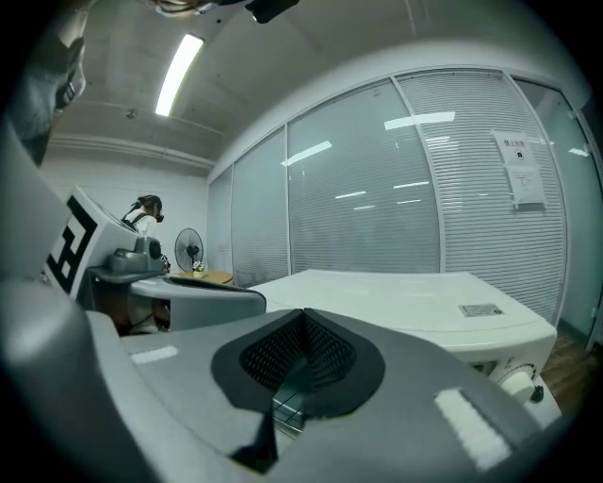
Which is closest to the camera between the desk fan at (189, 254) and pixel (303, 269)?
pixel (303, 269)
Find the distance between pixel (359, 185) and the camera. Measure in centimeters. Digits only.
86.1
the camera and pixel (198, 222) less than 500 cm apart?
Yes
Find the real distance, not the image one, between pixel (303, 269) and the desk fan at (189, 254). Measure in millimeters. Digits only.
2221
